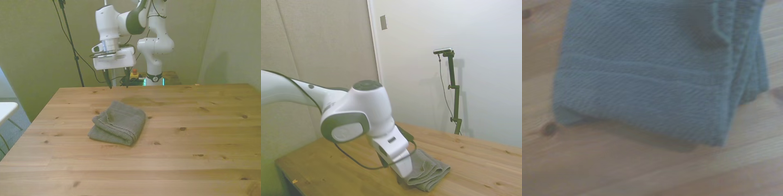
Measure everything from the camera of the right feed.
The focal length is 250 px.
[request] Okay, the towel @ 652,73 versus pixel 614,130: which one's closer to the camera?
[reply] the towel @ 652,73
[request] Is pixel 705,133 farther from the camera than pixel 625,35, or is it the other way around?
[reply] pixel 625,35
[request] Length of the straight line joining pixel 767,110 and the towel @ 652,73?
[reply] 12.0 cm
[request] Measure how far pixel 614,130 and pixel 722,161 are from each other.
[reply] 11.4 cm
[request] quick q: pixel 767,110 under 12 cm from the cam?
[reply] no
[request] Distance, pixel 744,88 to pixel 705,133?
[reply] 5.7 cm
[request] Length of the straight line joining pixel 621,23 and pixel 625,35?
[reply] 1.4 cm
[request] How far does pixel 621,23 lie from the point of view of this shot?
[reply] 25.0 cm
